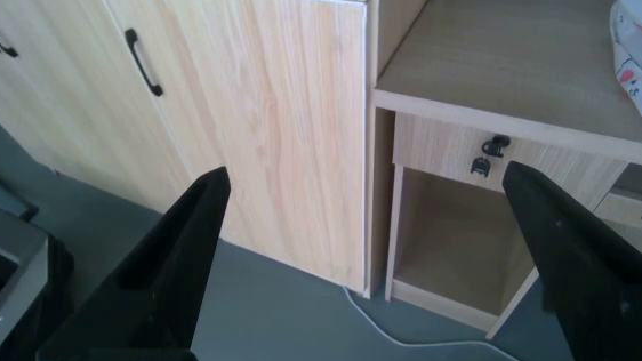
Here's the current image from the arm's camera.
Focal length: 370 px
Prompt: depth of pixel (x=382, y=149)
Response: About 60.9 centimeters.

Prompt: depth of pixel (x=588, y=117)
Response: About 43.5 centimeters.

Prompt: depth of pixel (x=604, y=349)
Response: About 8.1 centimeters.

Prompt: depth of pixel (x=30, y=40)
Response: About 73.8 centimeters.

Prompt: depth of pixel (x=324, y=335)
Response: About 93.9 centimeters.

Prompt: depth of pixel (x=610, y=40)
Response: About 52.6 centimeters.

